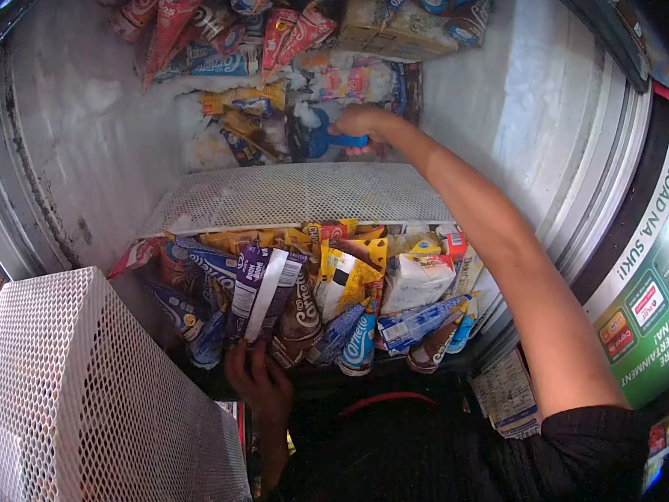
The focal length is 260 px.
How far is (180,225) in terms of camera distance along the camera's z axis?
0.314 m

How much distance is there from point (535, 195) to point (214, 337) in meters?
0.454

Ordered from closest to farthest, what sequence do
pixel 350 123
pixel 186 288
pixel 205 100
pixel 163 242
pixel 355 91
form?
pixel 163 242
pixel 350 123
pixel 186 288
pixel 205 100
pixel 355 91

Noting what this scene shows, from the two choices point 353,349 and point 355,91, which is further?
point 355,91

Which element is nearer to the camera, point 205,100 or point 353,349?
point 353,349

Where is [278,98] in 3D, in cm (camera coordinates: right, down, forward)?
(-10.7, -30.6, 45.3)

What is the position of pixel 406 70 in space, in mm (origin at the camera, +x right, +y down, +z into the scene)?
(163, -393, 459)

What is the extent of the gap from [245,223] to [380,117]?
0.724 ft

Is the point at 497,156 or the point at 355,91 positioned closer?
the point at 497,156

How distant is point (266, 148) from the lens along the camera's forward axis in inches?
20.91

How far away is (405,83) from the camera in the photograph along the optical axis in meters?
0.470

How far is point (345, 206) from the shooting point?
371 mm

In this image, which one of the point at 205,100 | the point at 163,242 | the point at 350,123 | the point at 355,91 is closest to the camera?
the point at 163,242

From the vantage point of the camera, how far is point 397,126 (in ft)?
0.956

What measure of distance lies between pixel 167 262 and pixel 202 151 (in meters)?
0.350

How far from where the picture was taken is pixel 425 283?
11.69 inches

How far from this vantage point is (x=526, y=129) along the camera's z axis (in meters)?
0.243

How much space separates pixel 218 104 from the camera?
43.5 centimetres

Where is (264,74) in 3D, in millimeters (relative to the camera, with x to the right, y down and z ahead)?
(-113, -297, 357)

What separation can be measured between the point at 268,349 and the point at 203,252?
0.154 meters

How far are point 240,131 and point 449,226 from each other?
0.423 m

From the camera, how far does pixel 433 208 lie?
385 millimetres

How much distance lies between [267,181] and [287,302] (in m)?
0.226
